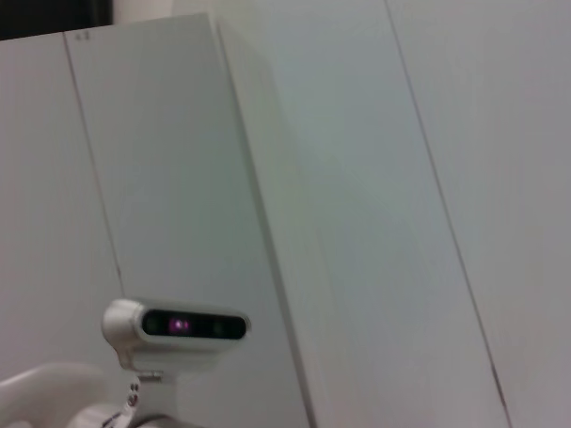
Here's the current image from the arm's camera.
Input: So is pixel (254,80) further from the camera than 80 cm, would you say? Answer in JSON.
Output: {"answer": true}
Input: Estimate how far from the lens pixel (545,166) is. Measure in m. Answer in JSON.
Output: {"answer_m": 0.490}
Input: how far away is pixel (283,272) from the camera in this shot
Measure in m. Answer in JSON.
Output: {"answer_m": 1.317}
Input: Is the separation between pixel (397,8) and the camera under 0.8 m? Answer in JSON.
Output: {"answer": true}
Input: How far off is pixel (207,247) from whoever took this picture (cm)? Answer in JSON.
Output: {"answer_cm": 134.6}
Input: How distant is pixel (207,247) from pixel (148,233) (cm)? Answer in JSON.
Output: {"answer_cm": 14.0}
